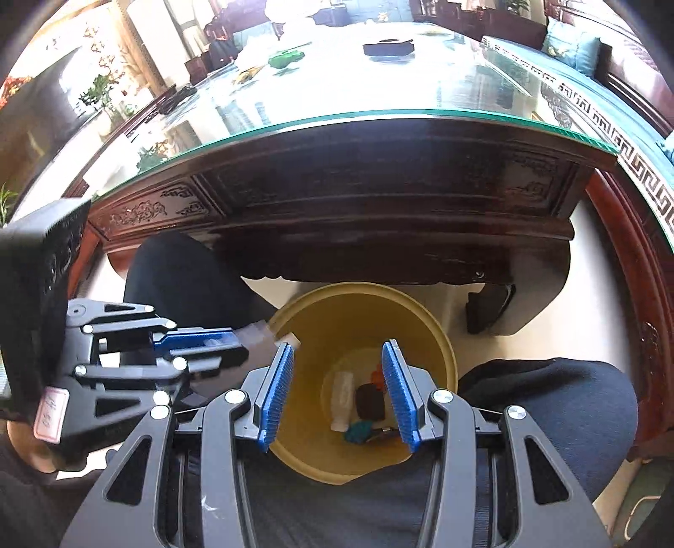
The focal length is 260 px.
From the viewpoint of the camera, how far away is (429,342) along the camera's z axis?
35.0 cm

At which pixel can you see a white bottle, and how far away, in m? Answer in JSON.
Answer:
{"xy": [343, 396], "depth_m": 0.521}

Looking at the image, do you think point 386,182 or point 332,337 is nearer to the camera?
point 386,182

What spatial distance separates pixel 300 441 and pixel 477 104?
19.19 inches

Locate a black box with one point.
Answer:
(388,49)

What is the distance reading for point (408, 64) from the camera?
0.837ft

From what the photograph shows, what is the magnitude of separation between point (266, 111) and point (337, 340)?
401 millimetres

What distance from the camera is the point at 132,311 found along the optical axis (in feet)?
0.487

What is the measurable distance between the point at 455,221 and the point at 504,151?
0.352 feet

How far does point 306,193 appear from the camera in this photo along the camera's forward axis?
27.1cm

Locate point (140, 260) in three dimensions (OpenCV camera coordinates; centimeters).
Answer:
(-22.1, -2.5, 23.2)

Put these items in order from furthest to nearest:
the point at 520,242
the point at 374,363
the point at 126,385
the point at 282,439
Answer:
the point at 374,363, the point at 282,439, the point at 520,242, the point at 126,385

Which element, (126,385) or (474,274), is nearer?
(126,385)

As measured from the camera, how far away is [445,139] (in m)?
0.177

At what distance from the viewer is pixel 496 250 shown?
0.928 ft

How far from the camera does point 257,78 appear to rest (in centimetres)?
34.1

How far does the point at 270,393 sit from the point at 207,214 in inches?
12.80

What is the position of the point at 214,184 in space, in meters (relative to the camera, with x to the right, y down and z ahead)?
(-0.145, -0.117, 0.271)

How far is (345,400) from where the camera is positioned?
0.518 meters
